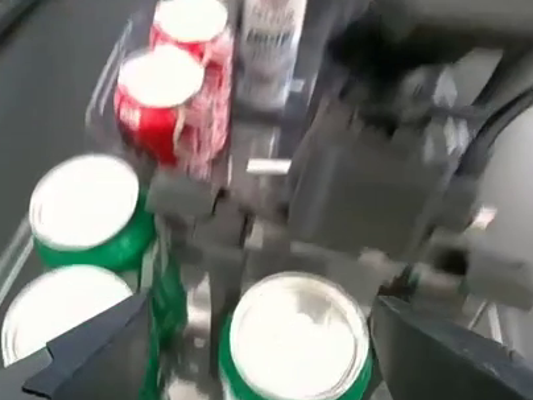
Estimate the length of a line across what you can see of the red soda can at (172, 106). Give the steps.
Real size ≈ 5.8 cm
Endpoints: (115, 106), (206, 106)
Size in the image = 206 - 115 = 91 px
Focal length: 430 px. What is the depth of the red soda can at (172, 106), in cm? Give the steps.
Distance from the camera = focal length * real size / size in the image = 430 * 5.8 / 91 = 27.4 cm
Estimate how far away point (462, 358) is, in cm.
7.1
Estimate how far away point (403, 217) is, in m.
0.147
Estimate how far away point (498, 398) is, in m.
0.063
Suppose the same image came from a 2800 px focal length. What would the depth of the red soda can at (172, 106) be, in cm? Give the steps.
Distance from the camera = focal length * real size / size in the image = 2800 * 5.8 / 91 = 178.5 cm
